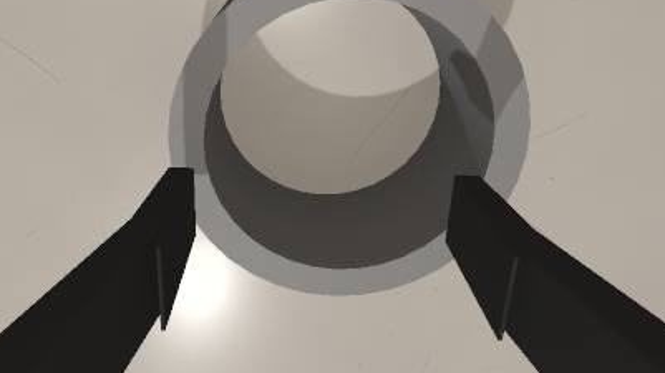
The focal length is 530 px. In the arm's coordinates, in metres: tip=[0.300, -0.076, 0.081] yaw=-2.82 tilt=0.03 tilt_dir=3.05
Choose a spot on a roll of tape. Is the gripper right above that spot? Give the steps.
Roll of tape: pixel (390, 209)
Where the gripper would land: (306, 123)
Error right in the picture ≈ 0.028 m
Error up in the picture ≈ -0.022 m
Picture right, in the arm's axes = (cos(yaw), sin(yaw)) = (cos(-2.82), sin(-2.82)) = (-0.949, -0.316)
Picture up, in the arm's axes = (-sin(yaw), cos(yaw)) = (0.316, -0.949)
Move = error right × picture right + error up × picture up = 0.028 × (-0.949, -0.316) + (-0.022) × (0.316, -0.949) = (-0.034, 0.012) m
Target = tip + move = (0.300, -0.076) + (-0.034, 0.012) = (0.266, -0.064) m
Distance to move = √((-0.034)² + 0.012²) = 0.036 m
Lined up (within 0.02 m)? 0.036 ≥ 0.02, so no
